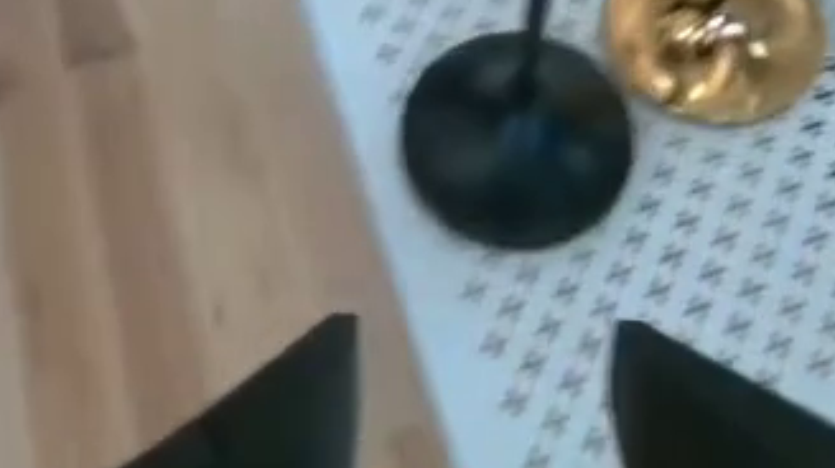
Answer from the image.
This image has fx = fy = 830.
Relative to where the gripper currently aims, the gold holder seen at x=716, y=19 lies 7.7 cm to the right and 2.4 cm up.
Along the tool axis, the gold holder seen at x=716, y=19 sits beyond the tool tip by 14.5 cm.
